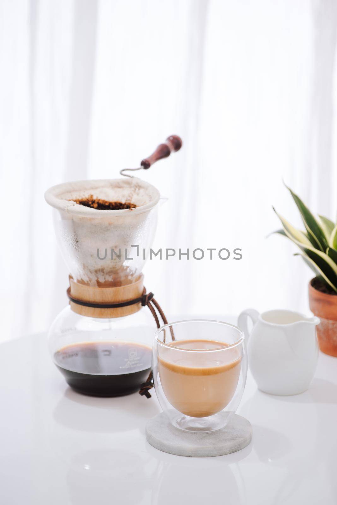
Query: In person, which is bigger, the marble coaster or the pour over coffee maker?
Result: The pour over coffee maker
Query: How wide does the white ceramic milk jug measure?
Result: ~0.084 metres
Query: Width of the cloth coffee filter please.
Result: ~0.101 metres
